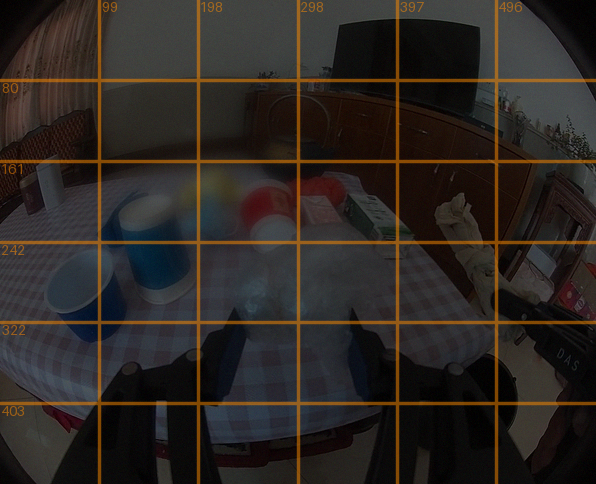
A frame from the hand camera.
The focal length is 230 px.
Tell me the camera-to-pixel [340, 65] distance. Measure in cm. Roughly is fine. That's 132 centimeters.
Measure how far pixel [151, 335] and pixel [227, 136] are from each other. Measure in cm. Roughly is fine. That's roughly 282 centimeters.
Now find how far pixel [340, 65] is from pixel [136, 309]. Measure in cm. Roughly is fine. Approximately 200 centimeters.
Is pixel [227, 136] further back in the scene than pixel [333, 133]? yep
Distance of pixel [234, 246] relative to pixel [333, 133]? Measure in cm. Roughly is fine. Somewhere around 134 centimeters.
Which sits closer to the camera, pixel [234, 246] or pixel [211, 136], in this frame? Pixel [234, 246], it seems.
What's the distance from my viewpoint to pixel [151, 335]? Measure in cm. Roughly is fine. It's roughly 16 centimeters from the lens.
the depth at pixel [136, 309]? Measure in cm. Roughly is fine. The depth is 17 centimeters.
